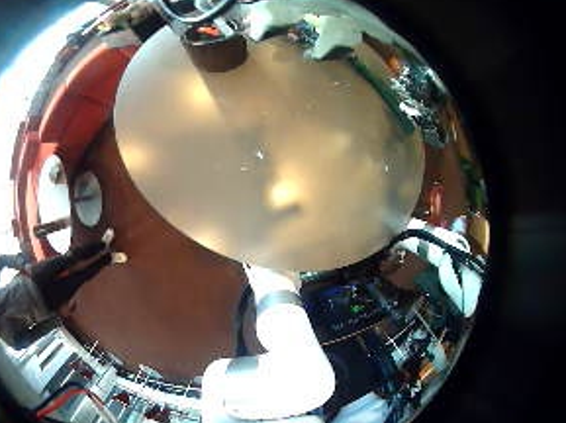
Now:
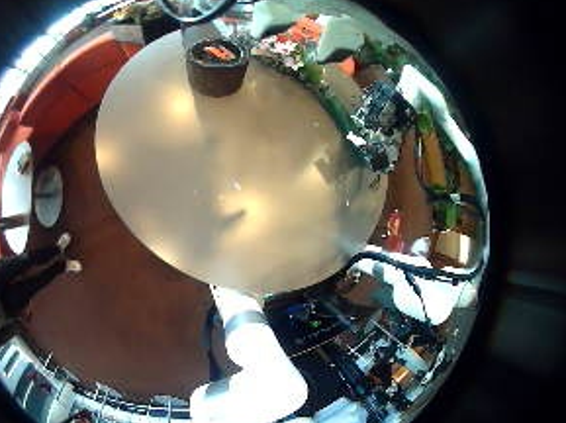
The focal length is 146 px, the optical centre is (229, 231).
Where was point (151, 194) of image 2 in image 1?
[181, 181]
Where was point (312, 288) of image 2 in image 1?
[354, 268]
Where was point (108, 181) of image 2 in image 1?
[137, 177]
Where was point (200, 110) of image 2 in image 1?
[214, 93]
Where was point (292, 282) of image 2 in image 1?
[332, 262]
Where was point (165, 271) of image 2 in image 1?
[207, 256]
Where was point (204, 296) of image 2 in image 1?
[245, 280]
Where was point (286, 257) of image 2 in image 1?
[324, 234]
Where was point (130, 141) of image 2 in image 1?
[153, 136]
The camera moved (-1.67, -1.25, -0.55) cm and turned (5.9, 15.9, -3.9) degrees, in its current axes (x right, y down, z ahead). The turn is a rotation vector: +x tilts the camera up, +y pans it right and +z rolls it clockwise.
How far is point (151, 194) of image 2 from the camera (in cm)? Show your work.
Same point in image 1: (181, 181)
Lens distortion: too large to triangulate
Estimated depth ≈ 26.4 cm
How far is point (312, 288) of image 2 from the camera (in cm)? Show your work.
Same point in image 1: (354, 268)
Lens distortion: too large to triangulate
Estimated depth ≈ 40.3 cm
